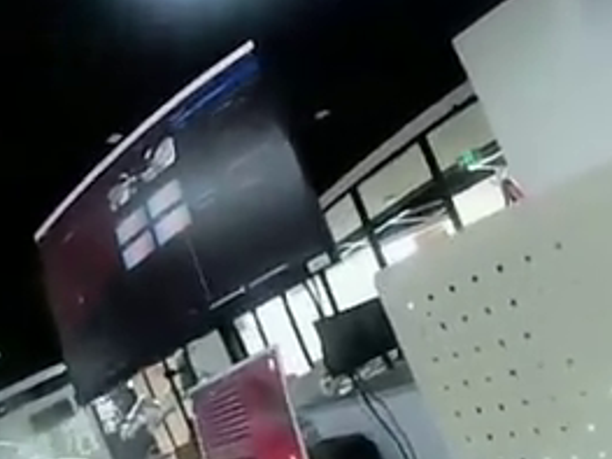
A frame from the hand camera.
**Question:** Now find how far pixel (138, 352) is from pixel (361, 401). (in feet) Tell me briefly.
**Answer:** Between pixel (361, 401) and pixel (138, 352), the distance is 6.8 feet.

**Question:** Work out how far pixel (389, 280) is from the camera's viewpoint. (in feet) Tell me briefly.
**Answer:** The camera depth at pixel (389, 280) is 1.4 feet.

**Question:** Let me know the depth of pixel (513, 75). (in feet) Tell me briefly.
**Answer:** Pixel (513, 75) has a depth from the camera of 9.0 feet.

